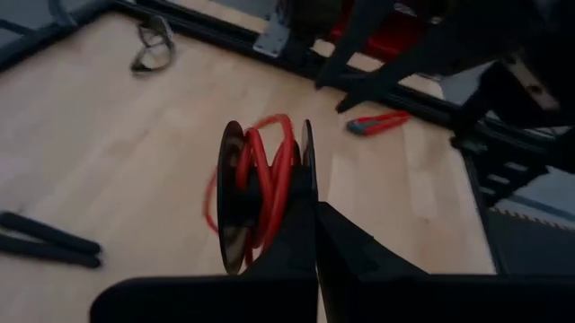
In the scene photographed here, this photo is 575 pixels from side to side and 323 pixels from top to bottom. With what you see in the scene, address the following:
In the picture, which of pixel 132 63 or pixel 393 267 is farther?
pixel 132 63

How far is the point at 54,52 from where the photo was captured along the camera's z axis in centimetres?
43.8

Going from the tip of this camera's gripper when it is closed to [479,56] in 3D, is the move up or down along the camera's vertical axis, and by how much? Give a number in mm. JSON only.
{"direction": "up", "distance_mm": 67}

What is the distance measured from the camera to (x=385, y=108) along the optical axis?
1.912ft

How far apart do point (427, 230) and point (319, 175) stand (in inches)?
6.70

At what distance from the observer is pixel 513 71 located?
14.9 centimetres

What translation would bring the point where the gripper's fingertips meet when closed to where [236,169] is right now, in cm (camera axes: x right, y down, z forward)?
(-3.1, -1.7, 0.7)

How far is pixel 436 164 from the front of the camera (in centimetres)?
51.1

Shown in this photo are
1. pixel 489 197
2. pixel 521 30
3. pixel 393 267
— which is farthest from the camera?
pixel 489 197

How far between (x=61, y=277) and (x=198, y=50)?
424 millimetres

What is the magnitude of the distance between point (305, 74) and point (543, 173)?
0.55 metres

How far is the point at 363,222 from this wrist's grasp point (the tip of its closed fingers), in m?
0.30

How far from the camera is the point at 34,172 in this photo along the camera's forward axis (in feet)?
1.03

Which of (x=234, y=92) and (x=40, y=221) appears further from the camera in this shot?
(x=234, y=92)

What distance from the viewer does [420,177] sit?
18.84 inches

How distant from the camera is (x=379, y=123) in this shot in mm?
528

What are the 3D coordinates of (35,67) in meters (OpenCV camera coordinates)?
(-0.360, -0.137, 0.409)

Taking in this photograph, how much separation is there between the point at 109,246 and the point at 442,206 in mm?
445

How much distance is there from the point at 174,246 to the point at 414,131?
1.537 feet

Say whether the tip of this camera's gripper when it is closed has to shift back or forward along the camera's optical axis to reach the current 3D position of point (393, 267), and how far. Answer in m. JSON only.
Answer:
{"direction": "back", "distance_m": 0.049}

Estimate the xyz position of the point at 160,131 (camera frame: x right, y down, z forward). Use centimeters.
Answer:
(-17.6, -4.5, 39.6)

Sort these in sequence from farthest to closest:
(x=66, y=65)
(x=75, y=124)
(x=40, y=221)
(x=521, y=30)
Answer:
(x=66, y=65) → (x=75, y=124) → (x=40, y=221) → (x=521, y=30)

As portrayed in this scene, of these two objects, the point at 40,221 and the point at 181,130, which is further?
the point at 181,130

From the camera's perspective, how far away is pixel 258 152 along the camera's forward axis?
0.378 feet

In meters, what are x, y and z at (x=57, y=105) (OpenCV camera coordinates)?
(-0.305, -0.077, 0.377)

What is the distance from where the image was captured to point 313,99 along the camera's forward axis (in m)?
0.54
